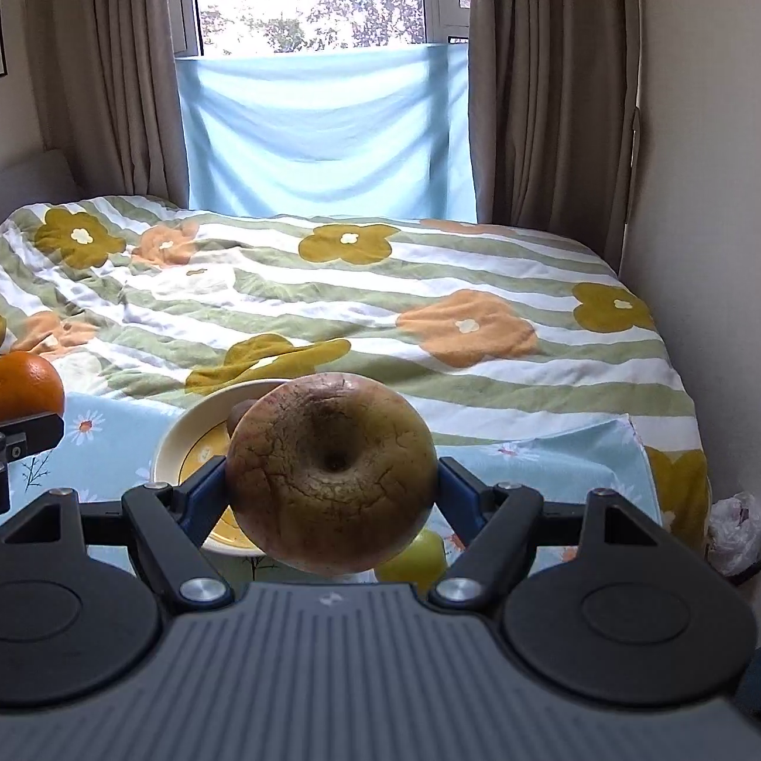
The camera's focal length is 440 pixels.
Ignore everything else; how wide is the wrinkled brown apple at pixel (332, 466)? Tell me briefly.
Around 6.0 centimetres across.
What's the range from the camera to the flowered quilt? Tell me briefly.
That's 82.3 centimetres.
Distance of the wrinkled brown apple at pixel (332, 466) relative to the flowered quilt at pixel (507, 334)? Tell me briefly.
Around 79.3 centimetres.
